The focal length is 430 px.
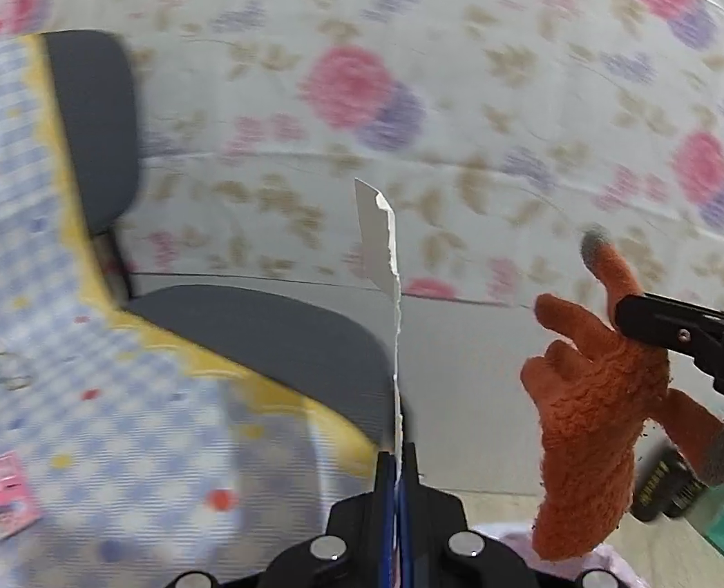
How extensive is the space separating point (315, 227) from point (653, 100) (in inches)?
19.54

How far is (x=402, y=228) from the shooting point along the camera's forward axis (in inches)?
21.92

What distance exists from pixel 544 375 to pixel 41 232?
476 mm

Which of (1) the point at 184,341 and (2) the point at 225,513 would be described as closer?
(2) the point at 225,513

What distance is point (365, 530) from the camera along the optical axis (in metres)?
0.080

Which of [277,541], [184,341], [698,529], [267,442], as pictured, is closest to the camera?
[277,541]

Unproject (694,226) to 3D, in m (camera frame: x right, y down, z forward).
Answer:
(0.482, -0.123, 0.484)

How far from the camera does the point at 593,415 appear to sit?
156mm

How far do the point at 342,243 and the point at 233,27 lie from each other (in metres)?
0.341

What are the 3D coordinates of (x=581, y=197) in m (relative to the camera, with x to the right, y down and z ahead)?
(0.286, -0.139, 0.504)

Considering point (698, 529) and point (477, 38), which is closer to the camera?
point (477, 38)

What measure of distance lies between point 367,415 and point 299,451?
6.0cm

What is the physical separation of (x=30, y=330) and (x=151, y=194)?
0.289 meters

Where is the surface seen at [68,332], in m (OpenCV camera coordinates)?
(-0.314, 0.028, 0.376)

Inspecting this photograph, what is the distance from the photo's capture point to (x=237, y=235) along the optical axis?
588mm

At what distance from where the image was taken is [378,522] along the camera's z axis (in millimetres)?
82

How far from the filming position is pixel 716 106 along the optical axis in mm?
403

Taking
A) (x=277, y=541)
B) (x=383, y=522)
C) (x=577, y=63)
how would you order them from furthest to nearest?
(x=577, y=63), (x=277, y=541), (x=383, y=522)

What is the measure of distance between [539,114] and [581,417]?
1.439 feet

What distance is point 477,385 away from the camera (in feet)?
2.107

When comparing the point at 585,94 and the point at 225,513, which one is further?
the point at 585,94

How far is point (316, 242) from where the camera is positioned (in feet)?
1.901

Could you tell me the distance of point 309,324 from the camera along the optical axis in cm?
37.8
